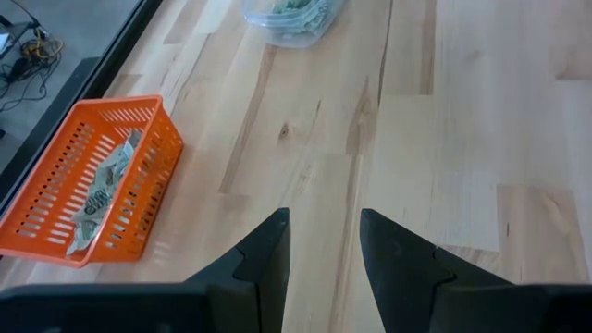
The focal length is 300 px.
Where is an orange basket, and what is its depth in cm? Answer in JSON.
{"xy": [102, 120], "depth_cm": 31.0}
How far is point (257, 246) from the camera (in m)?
0.075
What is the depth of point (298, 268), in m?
0.219
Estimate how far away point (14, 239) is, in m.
0.249
